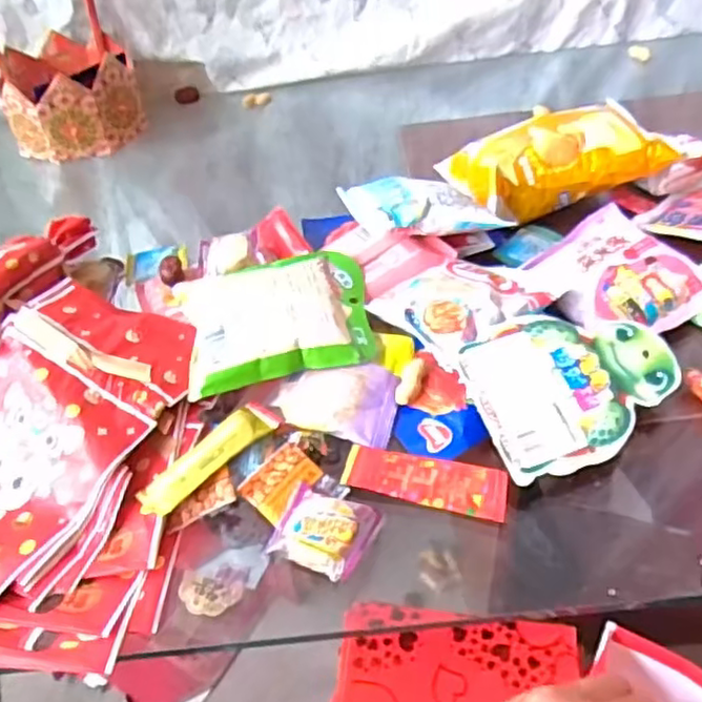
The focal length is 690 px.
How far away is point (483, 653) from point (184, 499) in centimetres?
29.1

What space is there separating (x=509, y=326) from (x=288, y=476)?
0.621 feet

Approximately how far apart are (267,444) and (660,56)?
86.1cm

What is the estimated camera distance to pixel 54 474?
468 millimetres

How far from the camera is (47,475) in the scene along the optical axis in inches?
18.51

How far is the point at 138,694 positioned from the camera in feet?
2.735

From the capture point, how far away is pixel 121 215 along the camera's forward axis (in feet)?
3.471

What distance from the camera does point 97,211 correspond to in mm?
1040

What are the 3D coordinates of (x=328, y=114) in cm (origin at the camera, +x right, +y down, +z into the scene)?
(-3.3, -34.5, 100.1)

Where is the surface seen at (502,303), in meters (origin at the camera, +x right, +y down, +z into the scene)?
(0.113, -0.036, 0.516)

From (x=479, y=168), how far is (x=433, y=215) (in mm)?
106

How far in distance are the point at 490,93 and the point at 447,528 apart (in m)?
0.619

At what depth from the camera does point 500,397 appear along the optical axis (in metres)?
0.471

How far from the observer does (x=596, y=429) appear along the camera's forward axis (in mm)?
464

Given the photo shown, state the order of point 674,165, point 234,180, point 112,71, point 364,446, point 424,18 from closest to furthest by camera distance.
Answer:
point 364,446 → point 674,165 → point 112,71 → point 424,18 → point 234,180

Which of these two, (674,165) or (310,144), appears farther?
(310,144)

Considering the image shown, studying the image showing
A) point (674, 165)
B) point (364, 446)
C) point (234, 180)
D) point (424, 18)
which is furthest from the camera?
point (234, 180)

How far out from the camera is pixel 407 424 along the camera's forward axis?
49.8 cm

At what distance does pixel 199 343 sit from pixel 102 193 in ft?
1.975

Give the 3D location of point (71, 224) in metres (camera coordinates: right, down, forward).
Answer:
(-0.261, -0.118, 0.637)

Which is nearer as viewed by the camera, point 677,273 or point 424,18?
point 677,273

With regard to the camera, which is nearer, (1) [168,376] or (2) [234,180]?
(1) [168,376]

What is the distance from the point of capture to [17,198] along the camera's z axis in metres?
1.068
